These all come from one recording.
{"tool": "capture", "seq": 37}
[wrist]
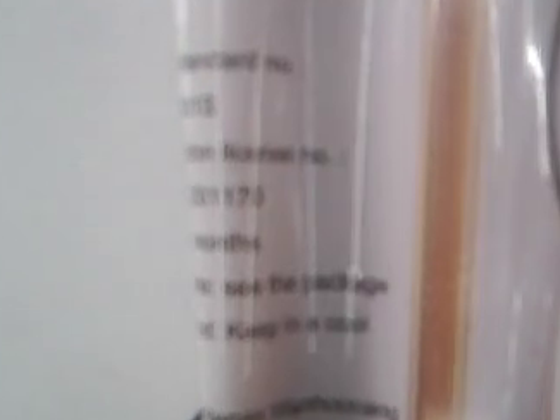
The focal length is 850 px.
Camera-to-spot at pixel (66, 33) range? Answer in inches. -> Roughly 11.2 inches
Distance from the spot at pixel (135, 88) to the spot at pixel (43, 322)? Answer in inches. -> Roughly 3.1 inches
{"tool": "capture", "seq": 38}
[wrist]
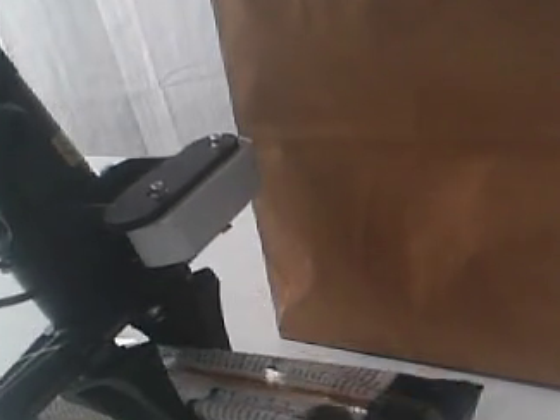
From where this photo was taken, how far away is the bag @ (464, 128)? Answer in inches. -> Roughly 16.9 inches
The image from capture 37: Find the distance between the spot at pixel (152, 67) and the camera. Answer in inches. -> Roughly 11.1 inches
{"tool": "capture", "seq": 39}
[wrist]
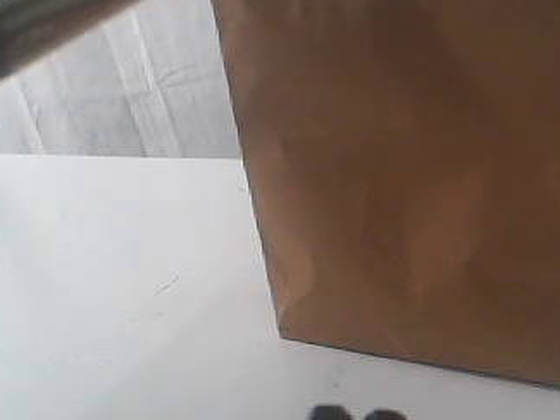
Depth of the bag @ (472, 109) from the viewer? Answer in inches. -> Roughly 16.6 inches
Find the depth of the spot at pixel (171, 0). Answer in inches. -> Roughly 41.3 inches
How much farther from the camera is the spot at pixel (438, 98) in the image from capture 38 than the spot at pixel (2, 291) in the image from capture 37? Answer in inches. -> 6.6 inches
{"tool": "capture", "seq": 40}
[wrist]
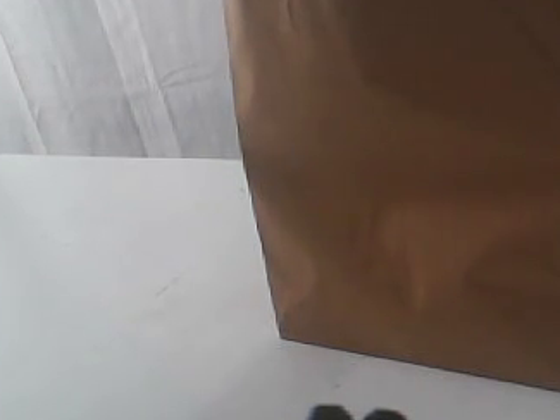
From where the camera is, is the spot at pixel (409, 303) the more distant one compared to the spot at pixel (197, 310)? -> No
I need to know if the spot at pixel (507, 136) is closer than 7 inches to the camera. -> No
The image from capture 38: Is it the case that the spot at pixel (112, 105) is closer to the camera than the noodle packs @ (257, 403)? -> No
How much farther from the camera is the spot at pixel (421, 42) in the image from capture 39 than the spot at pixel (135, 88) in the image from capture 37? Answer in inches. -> 5.7 inches
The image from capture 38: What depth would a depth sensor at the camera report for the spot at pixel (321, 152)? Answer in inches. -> Roughly 19.3 inches
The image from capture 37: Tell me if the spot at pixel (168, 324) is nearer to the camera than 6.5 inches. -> No
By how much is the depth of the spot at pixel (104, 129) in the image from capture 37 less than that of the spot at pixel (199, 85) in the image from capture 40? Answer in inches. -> 32.7 inches
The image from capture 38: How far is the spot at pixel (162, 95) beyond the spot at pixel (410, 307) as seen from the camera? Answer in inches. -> Roughly 24.5 inches
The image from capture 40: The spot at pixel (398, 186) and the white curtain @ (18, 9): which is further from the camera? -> The white curtain @ (18, 9)
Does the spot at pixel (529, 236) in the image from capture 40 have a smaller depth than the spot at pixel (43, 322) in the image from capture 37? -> No
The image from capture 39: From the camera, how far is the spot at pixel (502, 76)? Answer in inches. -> Roughly 16.0 inches
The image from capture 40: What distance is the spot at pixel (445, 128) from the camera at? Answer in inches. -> Roughly 17.1 inches
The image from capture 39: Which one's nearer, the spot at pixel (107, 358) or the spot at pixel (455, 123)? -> The spot at pixel (455, 123)
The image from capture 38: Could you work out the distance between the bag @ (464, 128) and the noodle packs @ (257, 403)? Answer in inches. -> Roughly 6.8 inches
